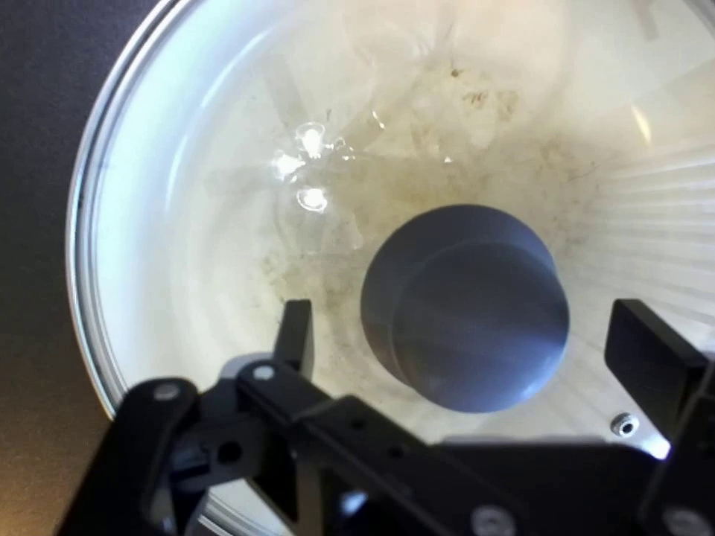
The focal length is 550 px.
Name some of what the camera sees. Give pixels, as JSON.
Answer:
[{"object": "glass lid", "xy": [214, 246]}]

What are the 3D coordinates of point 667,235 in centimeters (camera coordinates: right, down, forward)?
(15.1, -1.6, 26.7)

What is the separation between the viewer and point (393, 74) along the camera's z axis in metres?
0.249

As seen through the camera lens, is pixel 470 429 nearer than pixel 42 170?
No

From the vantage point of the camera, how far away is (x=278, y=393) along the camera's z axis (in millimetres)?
108

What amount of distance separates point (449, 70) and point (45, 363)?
0.245m

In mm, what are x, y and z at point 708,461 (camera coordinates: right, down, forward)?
(54, 30, 83)

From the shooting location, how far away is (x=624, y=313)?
15.2 centimetres

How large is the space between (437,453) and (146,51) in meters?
0.160

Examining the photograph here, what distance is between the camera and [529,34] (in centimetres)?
24.6

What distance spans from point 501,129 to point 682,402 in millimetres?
163

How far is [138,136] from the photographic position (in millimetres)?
195

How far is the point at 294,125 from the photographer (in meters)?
0.252

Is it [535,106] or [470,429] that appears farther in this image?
[470,429]

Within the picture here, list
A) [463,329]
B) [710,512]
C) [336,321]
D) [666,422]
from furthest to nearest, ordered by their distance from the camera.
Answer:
1. [336,321]
2. [463,329]
3. [666,422]
4. [710,512]

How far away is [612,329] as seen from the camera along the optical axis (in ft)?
0.524

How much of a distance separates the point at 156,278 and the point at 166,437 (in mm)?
178

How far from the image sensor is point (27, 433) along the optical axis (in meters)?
0.286
